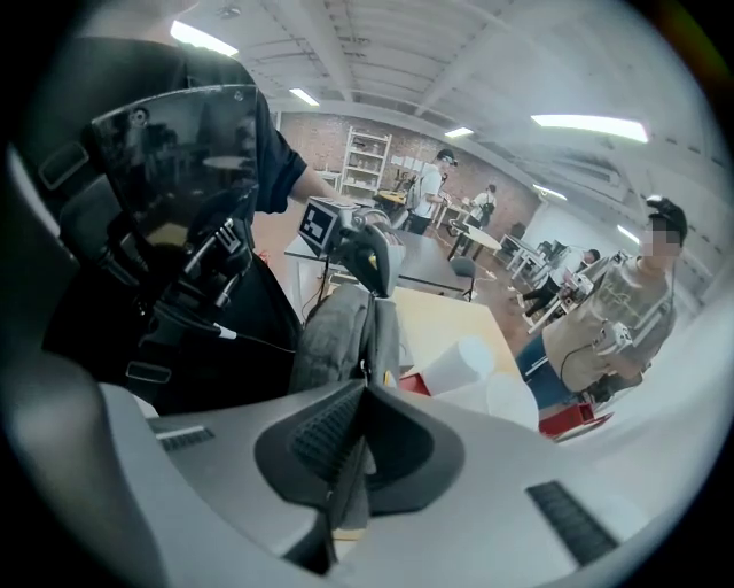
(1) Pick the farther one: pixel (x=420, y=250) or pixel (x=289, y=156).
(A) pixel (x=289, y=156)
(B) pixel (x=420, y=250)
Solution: (B) pixel (x=420, y=250)
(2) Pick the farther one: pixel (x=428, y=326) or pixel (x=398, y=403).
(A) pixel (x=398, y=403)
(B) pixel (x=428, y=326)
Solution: (B) pixel (x=428, y=326)
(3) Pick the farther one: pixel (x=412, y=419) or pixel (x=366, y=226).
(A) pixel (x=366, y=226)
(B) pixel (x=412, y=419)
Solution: (A) pixel (x=366, y=226)
